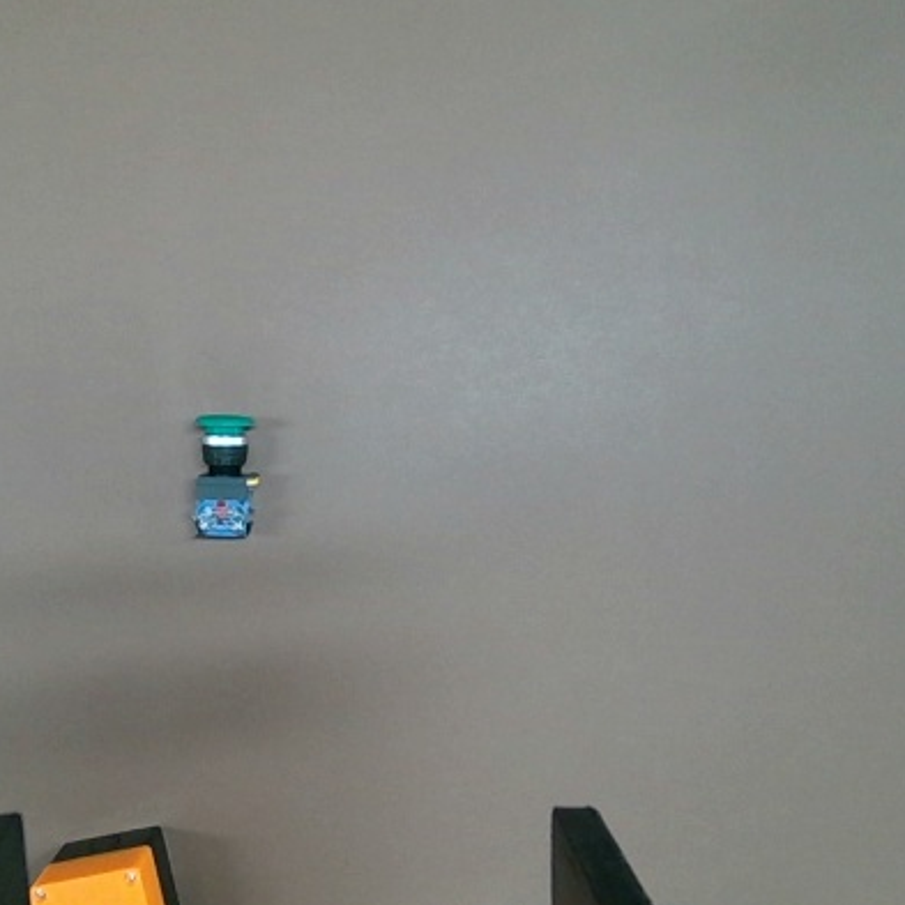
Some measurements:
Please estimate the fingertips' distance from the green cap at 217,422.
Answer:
Roughly 0.433 meters.
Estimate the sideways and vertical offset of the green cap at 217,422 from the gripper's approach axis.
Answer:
0.070 meters to the left, 0.062 meters up.
